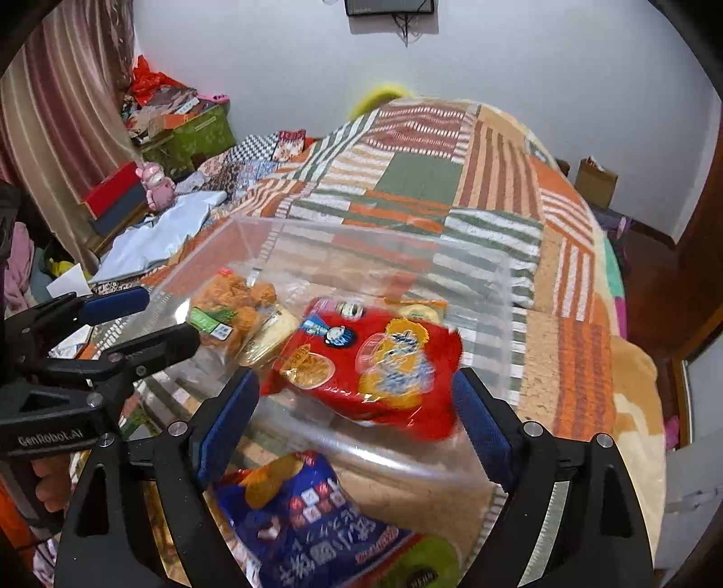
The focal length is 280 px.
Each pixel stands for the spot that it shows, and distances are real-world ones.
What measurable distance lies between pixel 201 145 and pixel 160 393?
60.76 inches

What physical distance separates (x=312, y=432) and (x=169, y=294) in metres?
0.161

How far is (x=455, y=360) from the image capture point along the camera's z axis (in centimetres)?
15.4

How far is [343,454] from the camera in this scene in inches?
6.59

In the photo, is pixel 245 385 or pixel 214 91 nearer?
pixel 245 385

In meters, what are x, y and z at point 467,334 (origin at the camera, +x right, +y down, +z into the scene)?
(0.097, 0.029, 0.225)

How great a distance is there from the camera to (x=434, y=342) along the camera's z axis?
161 mm

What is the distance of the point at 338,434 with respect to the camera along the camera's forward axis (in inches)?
6.98

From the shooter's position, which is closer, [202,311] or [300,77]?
[202,311]

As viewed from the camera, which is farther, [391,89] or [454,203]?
[391,89]

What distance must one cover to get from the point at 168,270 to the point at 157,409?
0.213 meters

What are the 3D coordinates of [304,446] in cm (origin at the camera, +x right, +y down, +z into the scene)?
(-3.4, 10.1, 17.3)

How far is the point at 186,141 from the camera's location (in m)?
1.116

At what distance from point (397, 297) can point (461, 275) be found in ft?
0.209

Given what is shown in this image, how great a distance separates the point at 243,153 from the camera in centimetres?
85.8

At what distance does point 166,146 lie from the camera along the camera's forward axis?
1103 millimetres

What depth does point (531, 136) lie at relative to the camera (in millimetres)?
482

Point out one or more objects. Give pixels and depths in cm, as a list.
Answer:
- blue snack bag [307, 511]: 11.0 cm
- pale yellowish packet [271, 337]: 19.1 cm
